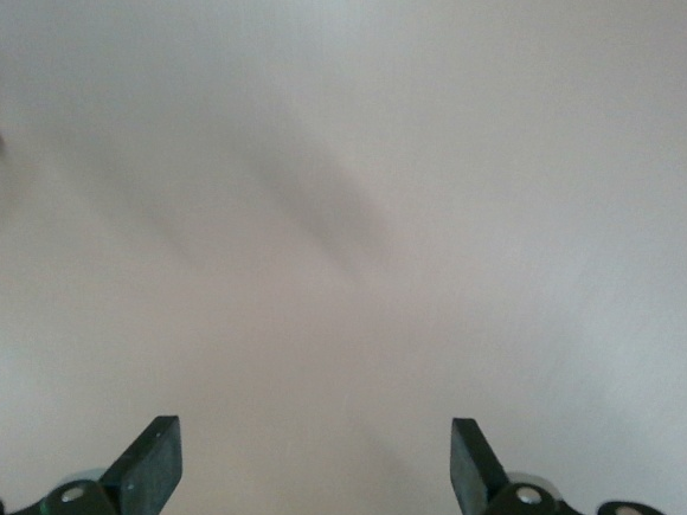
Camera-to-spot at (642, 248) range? ~10.2 in
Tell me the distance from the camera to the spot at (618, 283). ~10.4 in
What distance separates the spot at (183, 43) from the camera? ~10.8 in
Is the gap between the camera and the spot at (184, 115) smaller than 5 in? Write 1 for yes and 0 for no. 0
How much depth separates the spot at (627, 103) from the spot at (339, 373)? ~2.1 in
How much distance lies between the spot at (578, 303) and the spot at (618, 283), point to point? ~1.0 in
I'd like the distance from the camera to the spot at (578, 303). ~10.6 in
